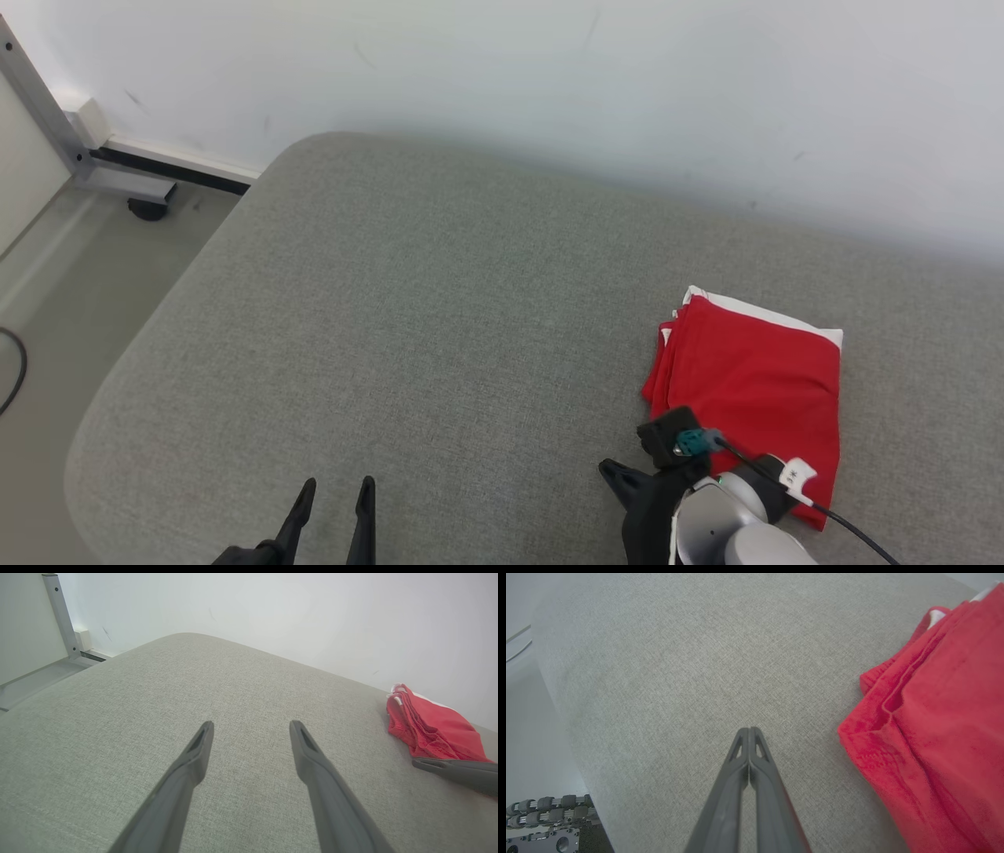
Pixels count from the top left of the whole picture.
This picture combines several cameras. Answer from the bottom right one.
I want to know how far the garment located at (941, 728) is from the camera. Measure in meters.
0.091
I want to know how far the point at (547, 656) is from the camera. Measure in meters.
0.227
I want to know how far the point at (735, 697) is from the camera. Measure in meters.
0.159
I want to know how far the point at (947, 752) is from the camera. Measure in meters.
0.088
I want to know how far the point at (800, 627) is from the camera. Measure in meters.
0.175
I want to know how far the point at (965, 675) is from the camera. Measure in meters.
0.100
